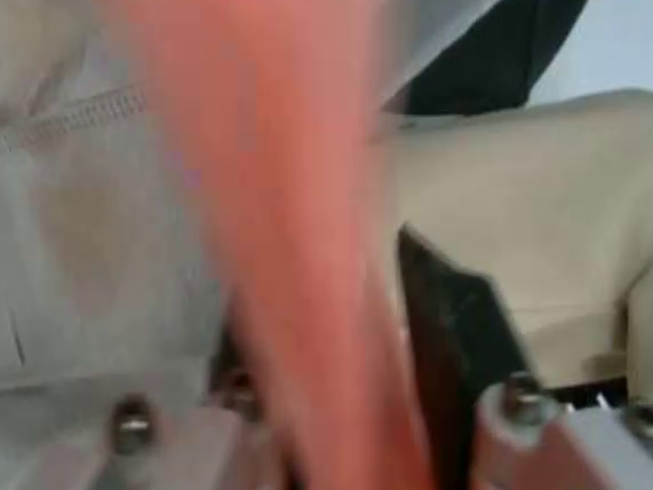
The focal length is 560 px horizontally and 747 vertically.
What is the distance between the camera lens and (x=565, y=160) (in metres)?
0.765

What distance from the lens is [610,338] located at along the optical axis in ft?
2.494

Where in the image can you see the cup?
(277,203)

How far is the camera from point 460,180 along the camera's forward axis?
2.597 feet

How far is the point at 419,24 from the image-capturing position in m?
1.441

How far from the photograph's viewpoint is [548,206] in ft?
2.505

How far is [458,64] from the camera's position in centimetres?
141.8

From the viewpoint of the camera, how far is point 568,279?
2.474 ft

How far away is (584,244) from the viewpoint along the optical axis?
2.448 feet

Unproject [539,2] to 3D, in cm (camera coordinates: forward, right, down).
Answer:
(128.0, 48.0, -40.9)

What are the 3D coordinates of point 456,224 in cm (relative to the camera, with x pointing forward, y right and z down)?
(78.6, 18.2, -2.0)
